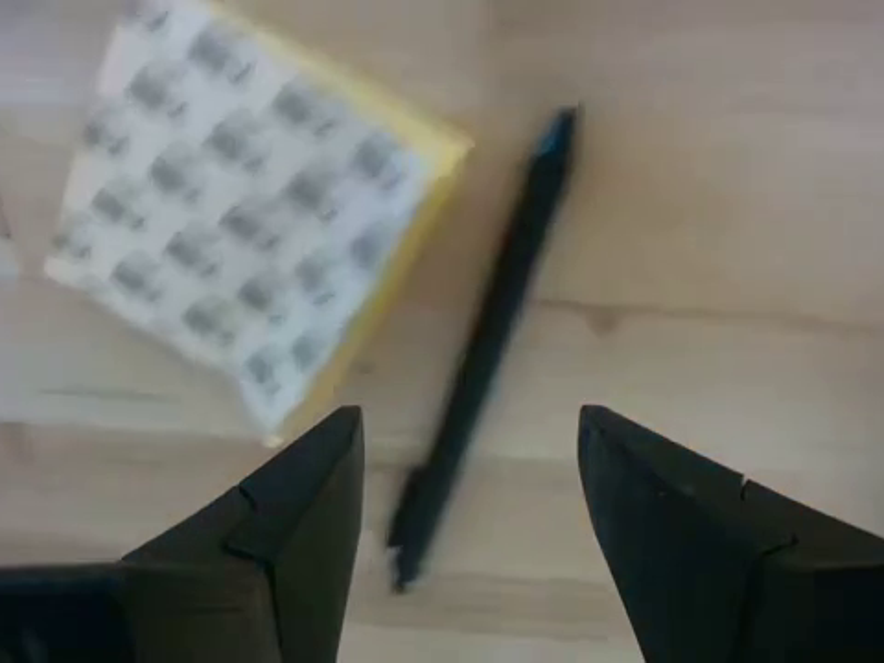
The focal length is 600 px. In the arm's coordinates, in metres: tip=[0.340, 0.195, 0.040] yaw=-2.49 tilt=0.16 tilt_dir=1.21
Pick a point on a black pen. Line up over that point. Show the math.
Black pen: at (487, 341)
Spot straight below the gripper: (495, 328)
Error right in the image ≈ -0.002 m
Error up in the image ≈ -0.004 m
Image right, in the arm's axes = (cos(yaw), sin(yaw)) = (cos(-2.49), sin(-2.49)) = (-0.795, -0.606)
Image up, in the arm's axes = (-sin(yaw), cos(yaw)) = (0.606, -0.795)
Move = error right × image right + error up × image up = -0.002 × (-0.795, -0.606) + (-0.004) × (0.606, -0.795) = (-0.001, 0.004) m
Goal = tip + move = (0.340, 0.195) + (-0.001, 0.004) = (0.339, 0.199) m
Distance to move = √((-0.001)² + 0.004²) = 0.004 m
Lined up to begin with (within 0.02 m)? 0.004 < 0.02, so yes
